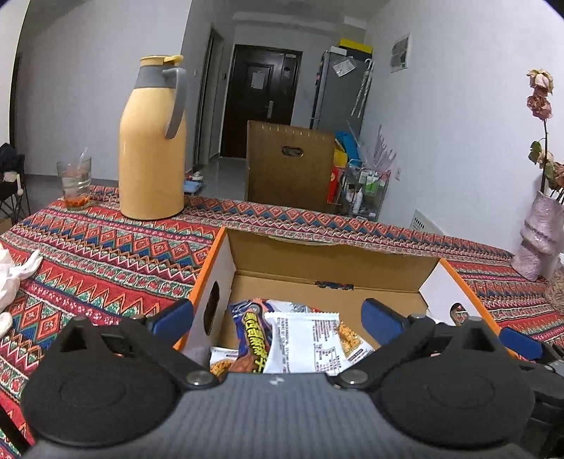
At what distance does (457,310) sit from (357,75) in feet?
9.822

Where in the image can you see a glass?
(75, 184)

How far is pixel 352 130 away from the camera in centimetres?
279.7

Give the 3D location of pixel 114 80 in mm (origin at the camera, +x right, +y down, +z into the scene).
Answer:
(-1758, -1669, 2063)

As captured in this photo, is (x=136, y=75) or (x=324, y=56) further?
(x=324, y=56)

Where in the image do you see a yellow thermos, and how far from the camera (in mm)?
(152,141), 403 mm

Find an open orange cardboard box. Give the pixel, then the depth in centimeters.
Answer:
(331, 261), 35.5 centimeters

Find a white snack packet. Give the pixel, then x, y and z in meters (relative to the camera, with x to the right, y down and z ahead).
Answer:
(303, 343), at (0.018, 0.074, 0.172)

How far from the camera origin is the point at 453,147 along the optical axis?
44.05 inches

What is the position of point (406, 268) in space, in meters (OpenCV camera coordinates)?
(0.190, 0.048, 0.358)

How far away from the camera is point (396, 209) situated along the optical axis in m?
1.768

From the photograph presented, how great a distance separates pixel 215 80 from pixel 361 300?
13.483 ft

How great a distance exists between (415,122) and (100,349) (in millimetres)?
1975

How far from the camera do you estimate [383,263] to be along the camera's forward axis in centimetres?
35.5

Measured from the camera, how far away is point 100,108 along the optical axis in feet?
7.192

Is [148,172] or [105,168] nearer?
[148,172]

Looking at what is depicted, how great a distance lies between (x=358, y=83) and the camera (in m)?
2.540

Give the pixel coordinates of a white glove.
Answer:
[14, 279]

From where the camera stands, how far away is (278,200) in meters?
1.141

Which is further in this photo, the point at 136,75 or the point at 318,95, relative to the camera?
the point at 318,95

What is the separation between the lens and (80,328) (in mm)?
74

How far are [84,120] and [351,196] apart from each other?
303.0cm
